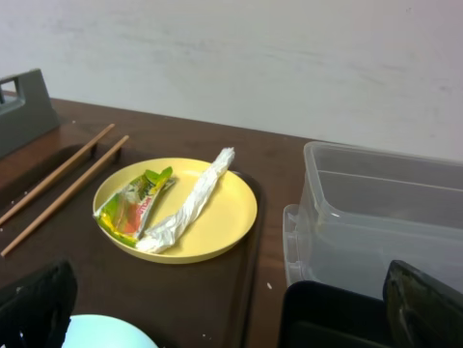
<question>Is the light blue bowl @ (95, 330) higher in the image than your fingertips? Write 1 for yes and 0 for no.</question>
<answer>0.</answer>
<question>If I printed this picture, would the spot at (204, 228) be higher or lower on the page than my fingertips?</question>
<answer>The spot at (204, 228) is higher in the picture.</answer>
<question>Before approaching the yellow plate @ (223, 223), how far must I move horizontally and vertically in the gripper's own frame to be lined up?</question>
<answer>Go 0.4cm left and 13.1cm down.</answer>
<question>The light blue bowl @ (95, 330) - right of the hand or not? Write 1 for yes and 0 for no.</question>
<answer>0</answer>
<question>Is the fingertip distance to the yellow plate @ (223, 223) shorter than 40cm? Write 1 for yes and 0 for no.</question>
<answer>1</answer>
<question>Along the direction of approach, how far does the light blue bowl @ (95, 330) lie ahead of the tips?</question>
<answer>Around 6.3cm forward.</answer>
